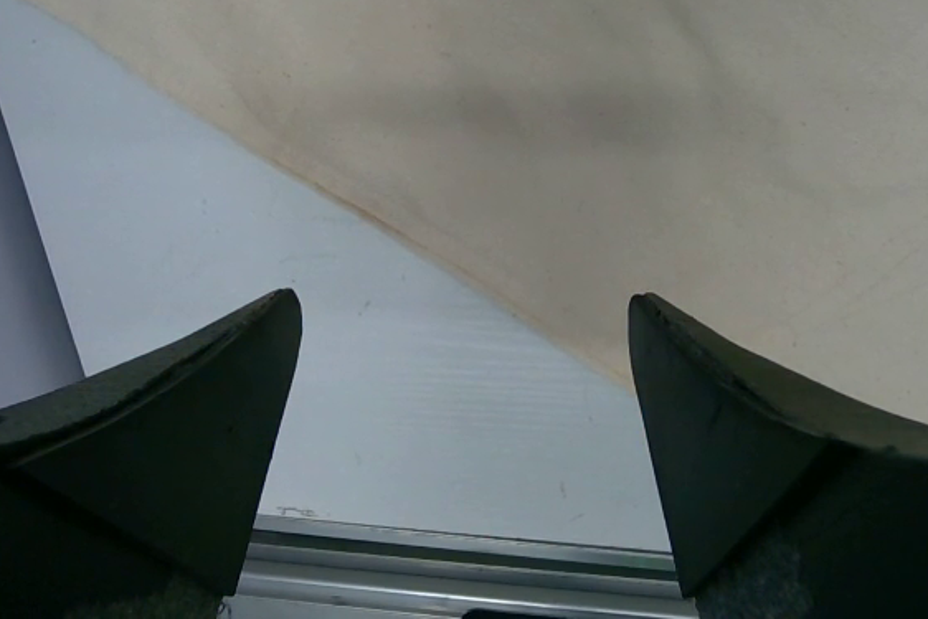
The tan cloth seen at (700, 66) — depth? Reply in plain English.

The camera is 8.4 inches from the tan cloth.

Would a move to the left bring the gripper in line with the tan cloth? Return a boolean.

false

